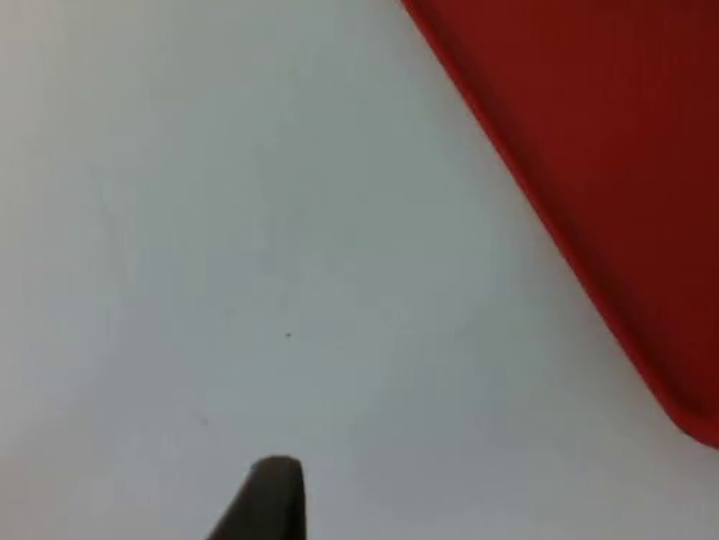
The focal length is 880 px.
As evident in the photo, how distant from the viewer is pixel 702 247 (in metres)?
0.345

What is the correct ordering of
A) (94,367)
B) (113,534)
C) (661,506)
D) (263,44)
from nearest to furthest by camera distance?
(661,506), (113,534), (94,367), (263,44)

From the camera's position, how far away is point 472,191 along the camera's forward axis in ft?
1.216

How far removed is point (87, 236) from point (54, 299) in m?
0.031

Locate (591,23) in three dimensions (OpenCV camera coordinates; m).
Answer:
(0.099, -0.106, 0.383)

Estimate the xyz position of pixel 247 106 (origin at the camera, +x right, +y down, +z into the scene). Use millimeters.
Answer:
(-51, -75, 399)

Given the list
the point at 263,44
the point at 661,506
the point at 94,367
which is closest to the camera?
the point at 661,506

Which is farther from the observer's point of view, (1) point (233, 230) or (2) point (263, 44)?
(2) point (263, 44)

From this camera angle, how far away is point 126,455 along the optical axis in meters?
0.355

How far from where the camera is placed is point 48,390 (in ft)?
1.211

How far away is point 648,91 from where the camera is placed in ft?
1.211

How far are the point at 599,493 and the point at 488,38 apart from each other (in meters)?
0.196

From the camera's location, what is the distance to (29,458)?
36.1 centimetres

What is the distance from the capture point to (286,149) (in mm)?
389

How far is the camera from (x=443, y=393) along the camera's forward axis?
346mm

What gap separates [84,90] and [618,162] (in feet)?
0.800

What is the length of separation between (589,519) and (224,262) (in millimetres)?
178

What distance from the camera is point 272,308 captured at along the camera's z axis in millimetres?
367

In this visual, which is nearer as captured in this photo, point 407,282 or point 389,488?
point 389,488

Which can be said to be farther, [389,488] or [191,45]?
[191,45]

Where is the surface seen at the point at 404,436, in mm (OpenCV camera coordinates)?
(18, 65, 342)

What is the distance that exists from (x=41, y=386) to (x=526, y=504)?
8.03 inches

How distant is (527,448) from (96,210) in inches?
8.38
